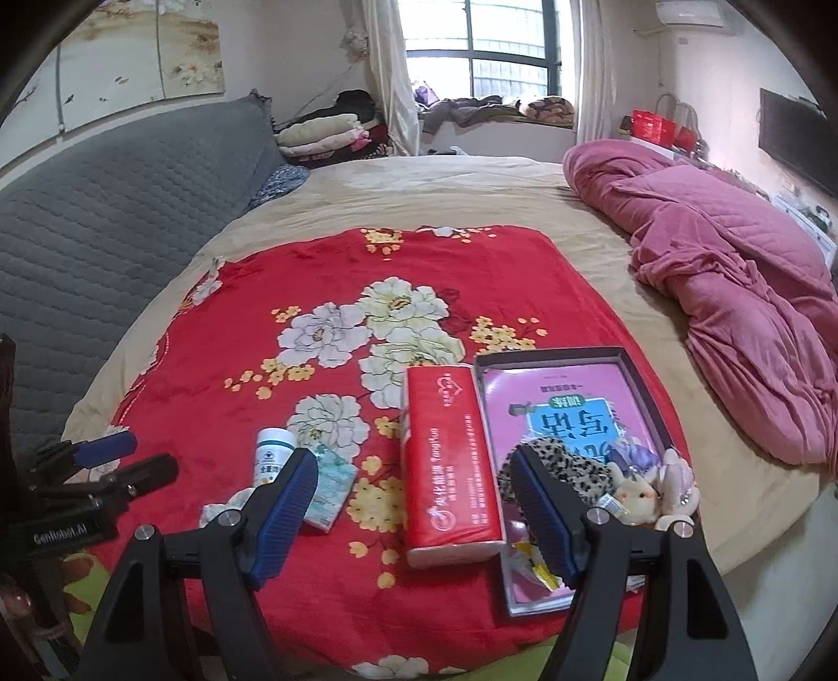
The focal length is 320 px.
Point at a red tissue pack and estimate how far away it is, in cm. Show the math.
Pixel: (450, 465)
Edges: (402, 469), (491, 460)
Span in the image = √((491 − 402)² + (469 − 460)²) = 89 px
Physical span ≈ 7.2 cm
Depth = focal length × physical span ÷ span in the image = 320 × 7.2 ÷ 89 = 25.9 cm
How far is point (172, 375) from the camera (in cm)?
45.3
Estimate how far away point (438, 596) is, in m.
0.23
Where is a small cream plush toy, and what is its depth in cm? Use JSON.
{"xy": [641, 495], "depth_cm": 23.4}
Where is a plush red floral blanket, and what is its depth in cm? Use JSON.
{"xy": [220, 366], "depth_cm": 46.0}
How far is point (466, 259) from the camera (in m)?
0.62
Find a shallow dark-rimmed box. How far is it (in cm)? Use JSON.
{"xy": [641, 387], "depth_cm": 34.4}
